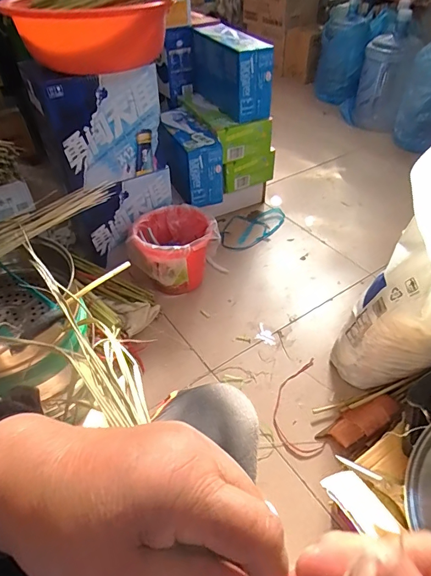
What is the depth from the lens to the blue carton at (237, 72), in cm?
130.2
